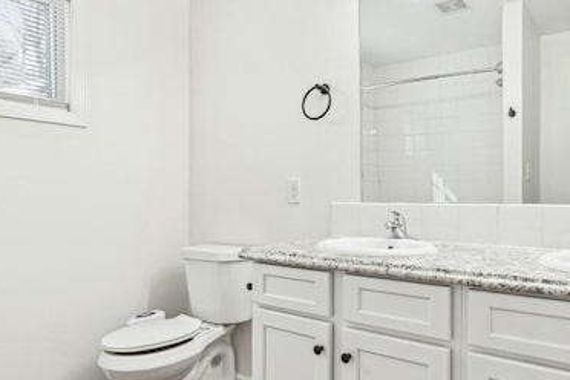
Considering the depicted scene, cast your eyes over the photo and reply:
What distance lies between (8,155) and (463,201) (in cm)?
196

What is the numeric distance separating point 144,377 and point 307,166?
117 cm

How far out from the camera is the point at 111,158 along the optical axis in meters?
2.41

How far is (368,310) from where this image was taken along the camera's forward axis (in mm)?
1194

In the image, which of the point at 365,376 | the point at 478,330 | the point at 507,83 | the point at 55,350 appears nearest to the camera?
the point at 478,330

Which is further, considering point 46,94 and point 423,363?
point 46,94

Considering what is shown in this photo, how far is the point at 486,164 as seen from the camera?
1.51m

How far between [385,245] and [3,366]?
175 centimetres

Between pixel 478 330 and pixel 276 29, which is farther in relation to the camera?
pixel 276 29

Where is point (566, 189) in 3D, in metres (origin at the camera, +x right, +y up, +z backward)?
(0.97, 0.01, -1.30)

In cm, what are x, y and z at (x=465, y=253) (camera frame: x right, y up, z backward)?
(60, -21, -131)

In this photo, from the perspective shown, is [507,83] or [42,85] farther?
[42,85]

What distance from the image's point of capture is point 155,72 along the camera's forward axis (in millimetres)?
2618

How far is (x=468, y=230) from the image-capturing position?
4.97 ft

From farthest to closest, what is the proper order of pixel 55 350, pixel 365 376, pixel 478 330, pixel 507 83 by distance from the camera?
1. pixel 55 350
2. pixel 507 83
3. pixel 365 376
4. pixel 478 330

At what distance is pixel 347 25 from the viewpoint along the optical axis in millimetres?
1971

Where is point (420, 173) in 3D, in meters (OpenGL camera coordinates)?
(0.58, 0.07, -1.71)

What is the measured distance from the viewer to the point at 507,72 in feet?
4.78

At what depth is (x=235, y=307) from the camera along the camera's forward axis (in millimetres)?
2193

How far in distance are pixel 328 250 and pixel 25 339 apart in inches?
60.4

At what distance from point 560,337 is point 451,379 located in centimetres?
30

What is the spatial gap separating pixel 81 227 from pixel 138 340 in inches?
27.0

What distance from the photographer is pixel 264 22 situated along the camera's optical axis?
7.70 ft
